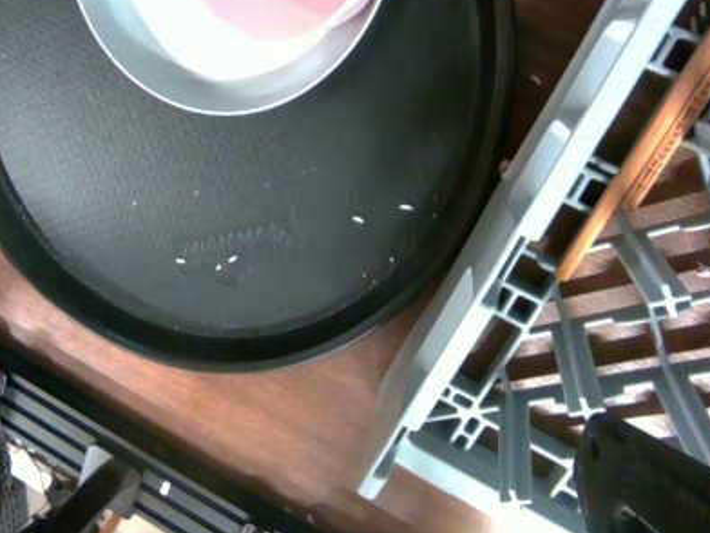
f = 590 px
> How far are the fingers' ends from the grey plate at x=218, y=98? (in metres)
0.261 meters.
